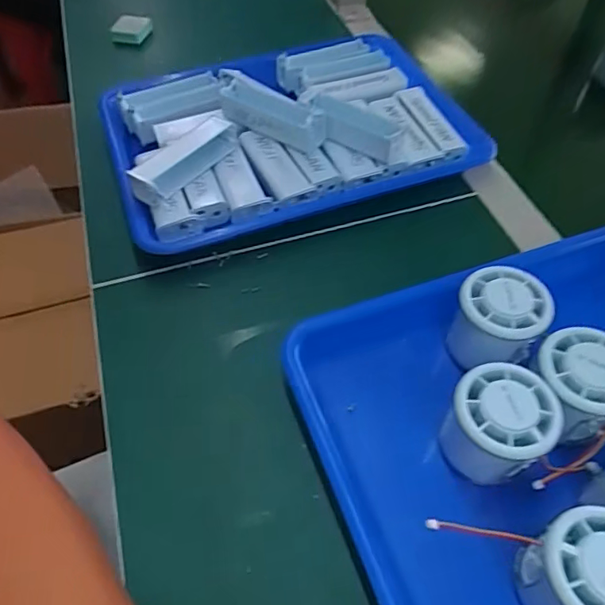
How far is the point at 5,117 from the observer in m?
1.124

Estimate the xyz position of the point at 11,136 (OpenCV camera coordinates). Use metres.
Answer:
(-0.633, -0.360, 1.148)

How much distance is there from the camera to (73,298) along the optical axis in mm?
823

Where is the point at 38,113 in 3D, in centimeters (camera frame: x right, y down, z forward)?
(-56.5, -40.5, 113.0)

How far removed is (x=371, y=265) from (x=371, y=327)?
11.6cm

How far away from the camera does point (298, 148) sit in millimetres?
485

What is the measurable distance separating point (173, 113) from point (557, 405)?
0.437 meters

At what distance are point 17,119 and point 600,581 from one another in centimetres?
126.9

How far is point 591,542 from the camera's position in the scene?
255 mm

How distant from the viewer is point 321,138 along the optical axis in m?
0.484

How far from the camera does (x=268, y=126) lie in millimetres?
493

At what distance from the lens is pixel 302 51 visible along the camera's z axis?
602 mm

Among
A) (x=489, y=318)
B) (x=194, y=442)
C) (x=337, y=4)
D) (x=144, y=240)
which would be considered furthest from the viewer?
(x=337, y=4)

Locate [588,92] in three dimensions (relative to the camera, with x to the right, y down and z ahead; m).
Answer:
(0.365, -0.268, 0.673)

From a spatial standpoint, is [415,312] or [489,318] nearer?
[489,318]

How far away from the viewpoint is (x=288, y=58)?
57.6cm

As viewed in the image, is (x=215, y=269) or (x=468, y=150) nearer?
(x=215, y=269)

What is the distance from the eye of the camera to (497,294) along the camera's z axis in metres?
0.346

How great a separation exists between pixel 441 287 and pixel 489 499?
0.486ft

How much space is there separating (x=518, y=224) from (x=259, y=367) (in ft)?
1.154

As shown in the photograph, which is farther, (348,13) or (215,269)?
(348,13)

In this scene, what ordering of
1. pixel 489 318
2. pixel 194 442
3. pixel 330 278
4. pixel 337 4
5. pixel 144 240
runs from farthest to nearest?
pixel 337 4 > pixel 330 278 > pixel 144 240 > pixel 194 442 > pixel 489 318

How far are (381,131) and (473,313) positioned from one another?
0.679 ft
